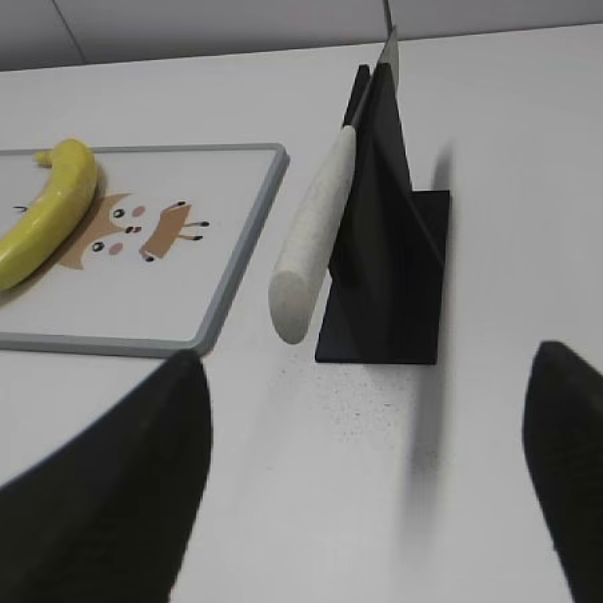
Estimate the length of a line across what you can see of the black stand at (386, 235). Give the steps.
Real span ≈ 16.8 cm
Edge pixels: (375, 361), (397, 113)
Span in the image = √((397 - 375)² + (361 - 113)²) = 249 px
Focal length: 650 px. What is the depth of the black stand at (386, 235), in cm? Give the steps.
Depth = focal length × real span / span in the image = 650 × 16.8 / 249 = 43.9 cm
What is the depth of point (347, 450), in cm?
37.7
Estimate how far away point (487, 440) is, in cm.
36.7
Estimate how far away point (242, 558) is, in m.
0.346
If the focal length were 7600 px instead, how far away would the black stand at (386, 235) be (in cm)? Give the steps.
Depth = focal length × real span / span in the image = 7600 × 16.8 / 249 = 512.8 cm
